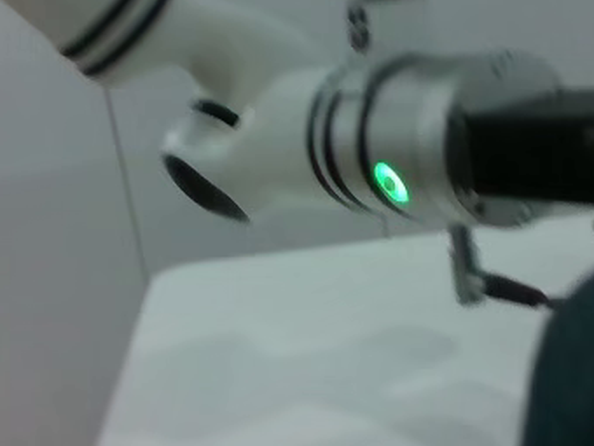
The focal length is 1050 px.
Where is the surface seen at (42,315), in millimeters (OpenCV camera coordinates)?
(-357, 130, 1496)

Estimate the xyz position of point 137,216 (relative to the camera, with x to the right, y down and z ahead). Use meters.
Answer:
(-0.216, -0.009, 1.434)

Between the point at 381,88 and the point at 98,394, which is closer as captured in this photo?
the point at 381,88

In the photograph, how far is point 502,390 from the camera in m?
0.541

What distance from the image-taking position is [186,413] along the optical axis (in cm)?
54.5

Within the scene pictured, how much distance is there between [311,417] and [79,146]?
3.074ft

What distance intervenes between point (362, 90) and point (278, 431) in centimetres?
21.1

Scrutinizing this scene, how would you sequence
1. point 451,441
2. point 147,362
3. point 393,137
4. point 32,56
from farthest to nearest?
1. point 32,56
2. point 147,362
3. point 451,441
4. point 393,137

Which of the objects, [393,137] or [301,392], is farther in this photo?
[301,392]

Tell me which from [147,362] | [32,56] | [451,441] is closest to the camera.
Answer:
[451,441]

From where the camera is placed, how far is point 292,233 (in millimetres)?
1438

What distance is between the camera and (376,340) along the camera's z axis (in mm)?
610

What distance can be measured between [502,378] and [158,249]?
94.7 centimetres

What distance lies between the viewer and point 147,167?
1.407m

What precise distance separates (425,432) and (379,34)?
21.1 cm

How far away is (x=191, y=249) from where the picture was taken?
1.451 meters

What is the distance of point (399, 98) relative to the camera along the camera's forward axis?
0.361m

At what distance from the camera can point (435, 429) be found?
51.0cm

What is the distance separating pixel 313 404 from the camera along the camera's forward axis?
543 millimetres

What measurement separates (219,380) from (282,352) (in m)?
0.045

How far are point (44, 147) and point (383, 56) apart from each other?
42.60 inches

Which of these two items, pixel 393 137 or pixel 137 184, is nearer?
pixel 393 137

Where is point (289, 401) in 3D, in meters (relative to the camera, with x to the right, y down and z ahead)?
(-0.004, 0.093, 0.548)
